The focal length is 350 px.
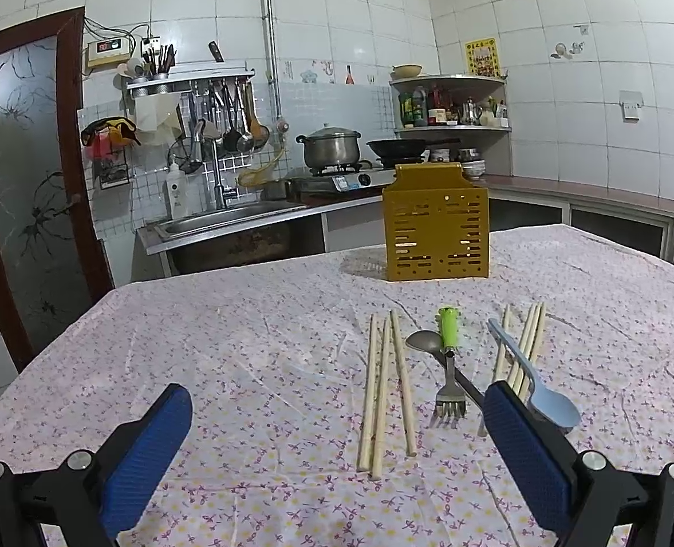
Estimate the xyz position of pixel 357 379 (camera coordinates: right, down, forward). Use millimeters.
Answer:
(18, 92, 300)

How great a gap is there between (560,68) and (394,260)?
6.514 ft

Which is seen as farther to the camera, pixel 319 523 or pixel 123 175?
pixel 123 175

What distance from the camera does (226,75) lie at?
136.4 centimetres

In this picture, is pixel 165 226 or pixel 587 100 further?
pixel 587 100

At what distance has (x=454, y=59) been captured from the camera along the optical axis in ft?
6.865

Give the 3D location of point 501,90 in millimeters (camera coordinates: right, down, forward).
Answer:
(1058, -1193, 1883)

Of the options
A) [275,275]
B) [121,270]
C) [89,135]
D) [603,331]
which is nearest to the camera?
[603,331]

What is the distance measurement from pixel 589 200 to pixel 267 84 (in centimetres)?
159.2

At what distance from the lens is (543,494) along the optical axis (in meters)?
0.060

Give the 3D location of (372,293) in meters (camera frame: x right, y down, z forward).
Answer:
(0.048, 0.027, 0.474)

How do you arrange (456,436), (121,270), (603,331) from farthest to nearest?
(121,270) → (603,331) → (456,436)

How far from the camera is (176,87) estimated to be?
1.279m

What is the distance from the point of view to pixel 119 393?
29.1cm

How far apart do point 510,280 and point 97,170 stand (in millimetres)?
1460

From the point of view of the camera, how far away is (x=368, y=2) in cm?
177.8

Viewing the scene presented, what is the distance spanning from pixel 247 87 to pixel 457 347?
1.575m

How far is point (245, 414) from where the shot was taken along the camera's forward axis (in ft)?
0.867

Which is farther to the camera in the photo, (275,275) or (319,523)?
(275,275)

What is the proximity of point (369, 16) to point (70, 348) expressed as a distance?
231.7cm

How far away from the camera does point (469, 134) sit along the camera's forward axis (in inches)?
86.58

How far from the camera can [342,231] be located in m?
1.377

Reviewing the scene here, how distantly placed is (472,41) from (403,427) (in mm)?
2555
